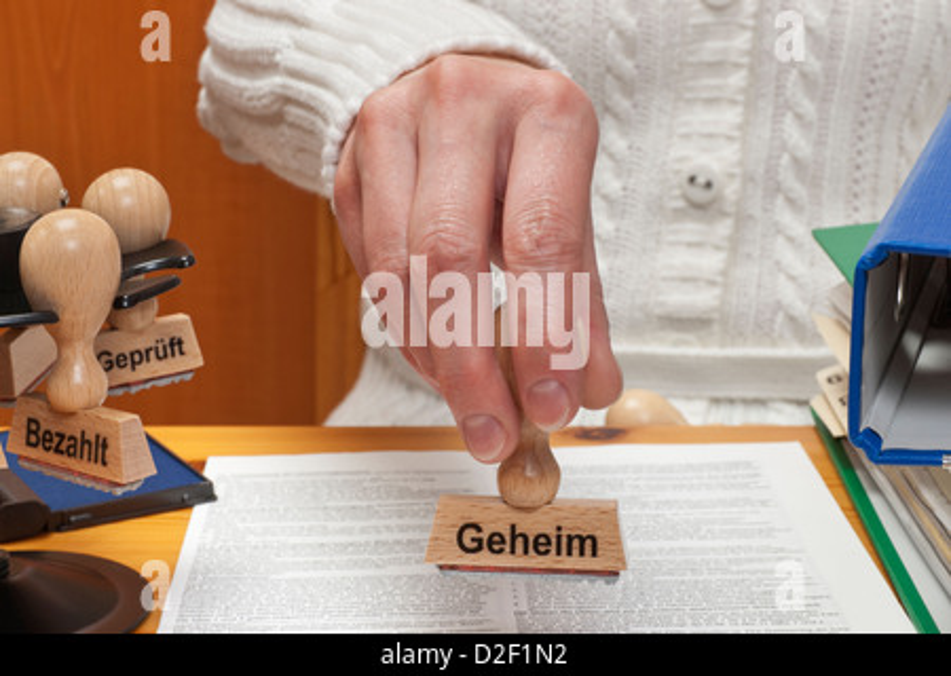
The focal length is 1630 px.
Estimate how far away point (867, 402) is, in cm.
48.2
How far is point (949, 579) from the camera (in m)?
0.486
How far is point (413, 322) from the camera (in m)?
0.468
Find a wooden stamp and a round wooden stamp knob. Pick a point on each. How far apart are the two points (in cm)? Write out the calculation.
Wooden stamp: pixel (527, 518), depth: about 49.0 cm
Round wooden stamp knob: pixel (75, 294), depth: about 42.9 cm
Difference across the image: about 13.7 cm
Depth difference = 49.0 - 42.9 = 6.1 cm
Distance = sqrt(difference across the image^2 + depth difference^2) = sqrt(13.7^2 + 6.1^2) = 15.0 cm
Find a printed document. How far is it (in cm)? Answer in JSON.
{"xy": [666, 514], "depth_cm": 54.2}
